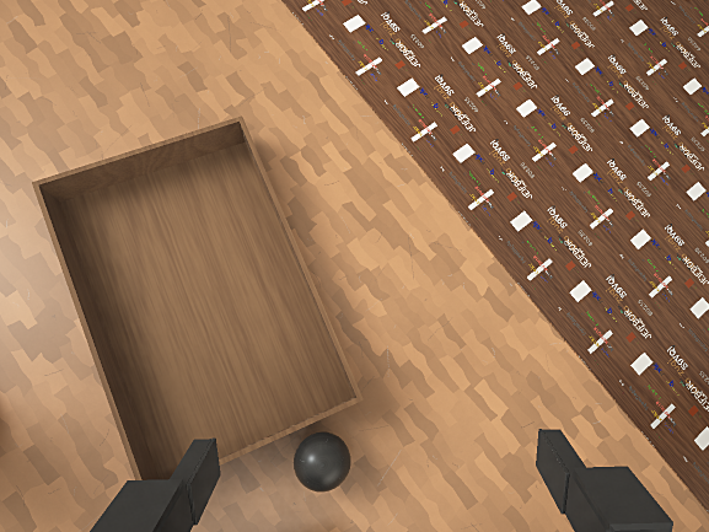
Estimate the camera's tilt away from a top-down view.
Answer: 16 deg
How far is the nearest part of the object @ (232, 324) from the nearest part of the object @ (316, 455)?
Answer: 0.7 cm
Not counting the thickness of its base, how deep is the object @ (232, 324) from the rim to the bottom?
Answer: 3.1 cm
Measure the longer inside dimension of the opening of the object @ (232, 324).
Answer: 22.4 cm
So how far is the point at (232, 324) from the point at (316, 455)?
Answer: 11.7 cm
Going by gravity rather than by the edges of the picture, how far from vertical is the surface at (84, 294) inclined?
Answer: 0 deg
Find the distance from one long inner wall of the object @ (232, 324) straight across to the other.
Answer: 14.6 cm
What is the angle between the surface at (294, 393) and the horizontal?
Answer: 0 deg
